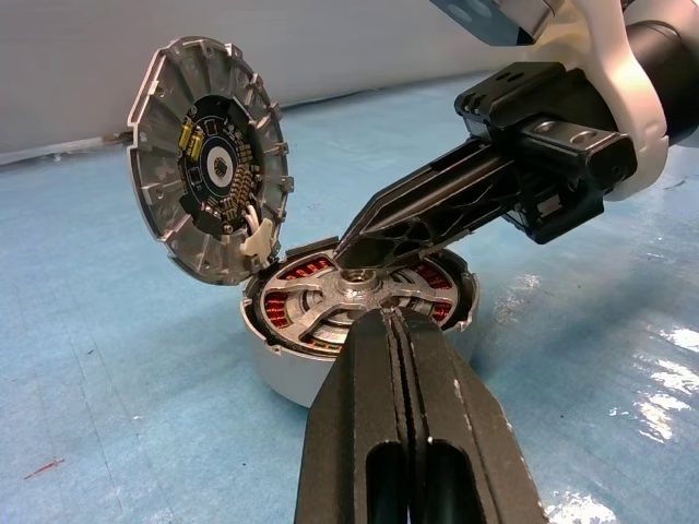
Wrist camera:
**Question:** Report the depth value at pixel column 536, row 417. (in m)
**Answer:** Maybe 0.150 m.

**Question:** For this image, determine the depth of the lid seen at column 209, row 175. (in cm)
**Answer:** I'd say 15.5 cm.

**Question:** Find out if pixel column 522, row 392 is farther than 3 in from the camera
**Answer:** yep

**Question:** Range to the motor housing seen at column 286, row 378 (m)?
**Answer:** Maybe 0.142 m.

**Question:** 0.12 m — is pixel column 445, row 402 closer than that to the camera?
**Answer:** yep

